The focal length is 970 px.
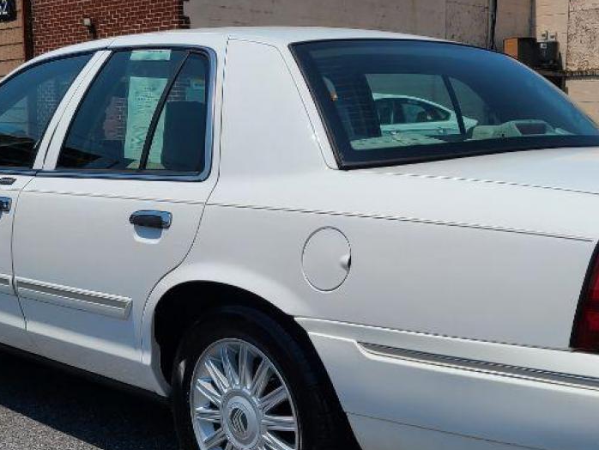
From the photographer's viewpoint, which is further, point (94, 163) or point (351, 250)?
point (94, 163)

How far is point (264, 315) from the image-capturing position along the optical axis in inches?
117

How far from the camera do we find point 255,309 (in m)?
3.01

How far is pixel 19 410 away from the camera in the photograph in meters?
4.53

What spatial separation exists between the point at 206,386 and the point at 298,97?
100cm

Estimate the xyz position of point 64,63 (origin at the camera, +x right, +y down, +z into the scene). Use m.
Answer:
(-0.99, -0.68, 4.22)

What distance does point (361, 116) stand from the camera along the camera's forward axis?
3.09 metres

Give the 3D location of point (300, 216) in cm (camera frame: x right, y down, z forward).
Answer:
(1, -2, 284)

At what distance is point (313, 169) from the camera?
9.60 feet

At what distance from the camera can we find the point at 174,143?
3476mm

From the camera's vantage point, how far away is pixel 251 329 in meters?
2.99

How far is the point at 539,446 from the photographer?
235cm

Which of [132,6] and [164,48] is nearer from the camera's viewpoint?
[164,48]

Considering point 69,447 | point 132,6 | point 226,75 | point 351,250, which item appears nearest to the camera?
point 351,250

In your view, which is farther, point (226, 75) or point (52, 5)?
point (52, 5)

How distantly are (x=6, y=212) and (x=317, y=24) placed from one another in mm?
13441

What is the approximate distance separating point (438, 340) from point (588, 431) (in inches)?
17.7

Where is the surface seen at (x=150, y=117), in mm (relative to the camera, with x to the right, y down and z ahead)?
(-544, -393, 3634)

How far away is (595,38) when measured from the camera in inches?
746

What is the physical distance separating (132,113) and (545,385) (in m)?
2.03

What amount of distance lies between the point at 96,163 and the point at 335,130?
1.17m

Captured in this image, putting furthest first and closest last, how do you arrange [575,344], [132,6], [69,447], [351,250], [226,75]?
[132,6], [69,447], [226,75], [351,250], [575,344]

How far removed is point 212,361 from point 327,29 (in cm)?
139
